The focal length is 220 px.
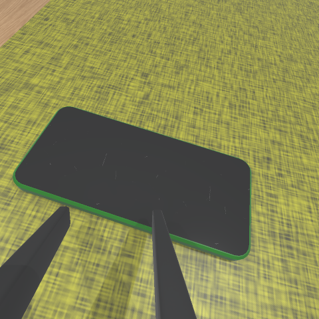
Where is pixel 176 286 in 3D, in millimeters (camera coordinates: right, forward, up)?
(5, 73, -42)

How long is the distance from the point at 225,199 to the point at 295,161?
8.5cm

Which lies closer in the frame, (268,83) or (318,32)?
(268,83)

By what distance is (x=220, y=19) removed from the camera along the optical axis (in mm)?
316

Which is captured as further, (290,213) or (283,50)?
(283,50)

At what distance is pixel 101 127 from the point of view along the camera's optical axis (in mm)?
166

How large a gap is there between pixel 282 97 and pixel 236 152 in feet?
0.336

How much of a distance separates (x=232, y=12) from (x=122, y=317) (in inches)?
15.32

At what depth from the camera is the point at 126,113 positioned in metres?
0.190

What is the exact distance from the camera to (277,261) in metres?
0.148

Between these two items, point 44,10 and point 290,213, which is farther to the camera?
point 44,10

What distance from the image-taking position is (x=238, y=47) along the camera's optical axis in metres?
0.283

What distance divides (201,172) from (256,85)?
0.467 ft

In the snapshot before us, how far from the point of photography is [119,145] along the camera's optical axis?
0.161 m

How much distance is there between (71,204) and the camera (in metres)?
0.133

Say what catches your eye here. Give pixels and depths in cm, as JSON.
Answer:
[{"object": "phone", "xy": [142, 180], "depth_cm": 15.0}]

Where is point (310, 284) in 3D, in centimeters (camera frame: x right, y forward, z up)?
(9.1, 14.4, -7.7)

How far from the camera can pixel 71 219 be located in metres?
0.134
